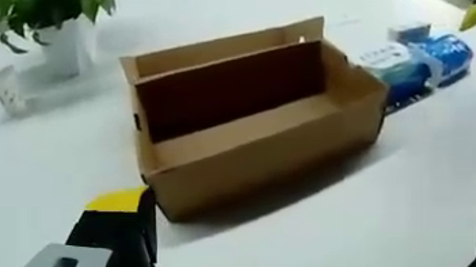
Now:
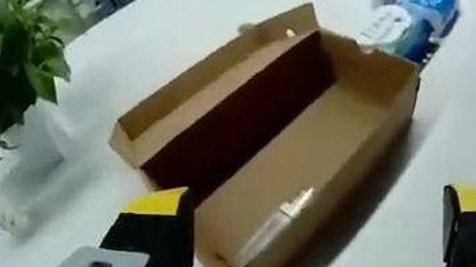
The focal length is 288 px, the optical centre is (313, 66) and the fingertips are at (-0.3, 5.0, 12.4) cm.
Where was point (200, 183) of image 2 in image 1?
[176, 126]
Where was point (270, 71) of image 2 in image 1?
[269, 57]
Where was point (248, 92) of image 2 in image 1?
[244, 66]
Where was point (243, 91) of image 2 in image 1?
[239, 63]
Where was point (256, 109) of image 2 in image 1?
[246, 83]
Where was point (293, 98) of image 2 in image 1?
[284, 90]
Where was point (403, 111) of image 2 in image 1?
[362, 121]
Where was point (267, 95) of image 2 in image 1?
[259, 76]
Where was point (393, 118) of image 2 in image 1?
[349, 122]
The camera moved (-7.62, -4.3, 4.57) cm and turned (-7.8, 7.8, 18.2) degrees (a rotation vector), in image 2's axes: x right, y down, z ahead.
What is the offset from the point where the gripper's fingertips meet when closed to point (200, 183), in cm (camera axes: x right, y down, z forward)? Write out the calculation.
Match in image 1: (176, 126)
Lens distortion: noticeable, but triangulation still works here
Without the rotation = (176, 126) rotated by (7.8, -7.8, -18.2) degrees = (151, 137)
Shift in x = 151 - 200 = -49 px
Pixels from centre = 151 - 313 = -162 px
Depth = (focal length · move right - pixels from centre · move ahead) / shift = (288 · (-7.62) - (-162) · 4.57) / (-49) = (-2194.56 - (-740.34)) / (-49) = -1454.22 / (-49) = 29.7 cm
Right of the camera ≈ -13.2 cm
Down from the camera ≈ 13.6 cm
Offset = (right, down, depth) - fingertips = (-13.2, 13.6, 29.7) - (-0.3, 5.0, 12.4) = (-12.9, 8.6, 17.3) cm
Is that point where the fingertips would close? no
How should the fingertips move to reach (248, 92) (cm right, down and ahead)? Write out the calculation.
Match in image 1: (244, 66)
Lens distortion: small
Without the rotation = (244, 66) rotated by (7.8, -7.8, -18.2) degrees = (198, 55)
Shift in x = 198 - 248 = -50 px
Pixels from centre = 198 - 313 = -115 px
Depth = (focal length · move right - pixels from centre · move ahead) / shift = (288 · (-7.62) - (-115) · 4.57) / (-50) = (-2194.56 - (-525.55)) / (-50) = -1669.01 / (-50) = 33.4 cm
Right of the camera = (x - centre x) · depth / focal length = (248 - 313) · 33.4 / 288 = -7.5 cm
Down from the camera = (y - centre y) · depth / focal length = (92 - 66) · 33.4 / 288 = 3.0 cm
Offset = (right, down, depth) - fingertips = (-7.5, 3.0, 33.4) - (-0.3, 5.0, 12.4) = (-7.2, -2.0, 21.0) cm
Is that point where the fingertips would close? no
